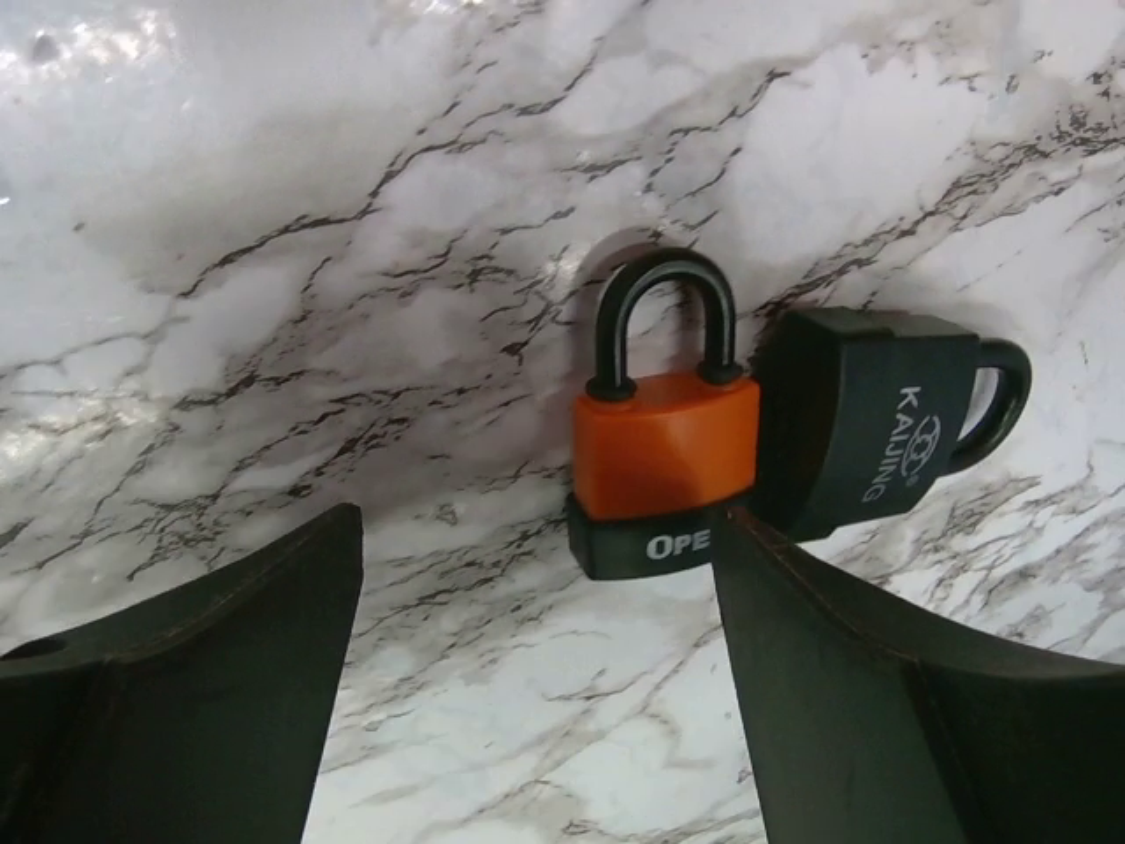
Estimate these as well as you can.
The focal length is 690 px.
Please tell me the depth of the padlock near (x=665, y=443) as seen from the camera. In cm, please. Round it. 15 centimeters, roughly.
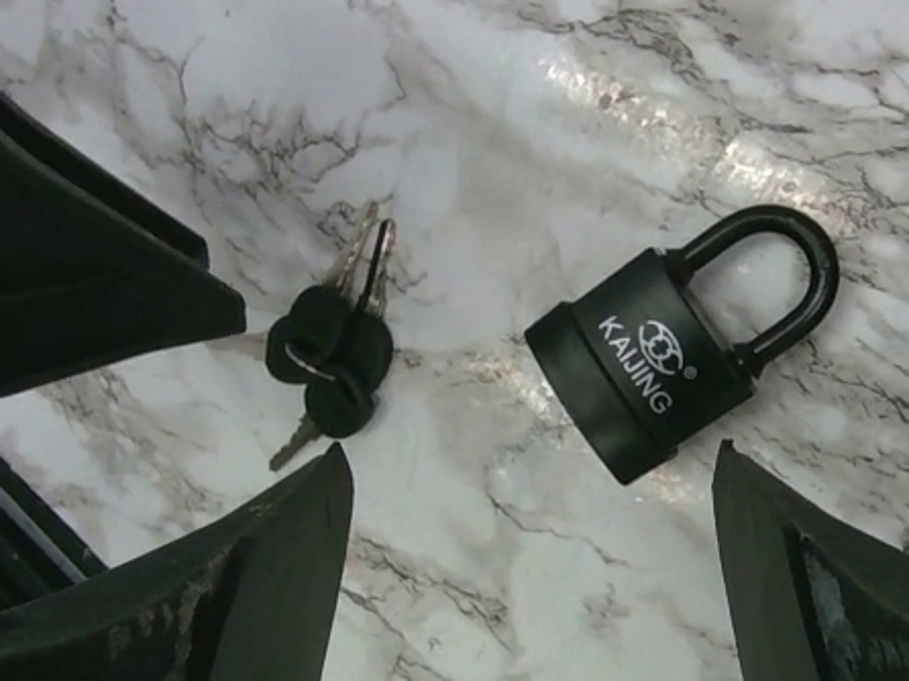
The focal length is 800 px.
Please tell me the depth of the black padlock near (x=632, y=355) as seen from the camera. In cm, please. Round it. 23 centimeters, roughly.
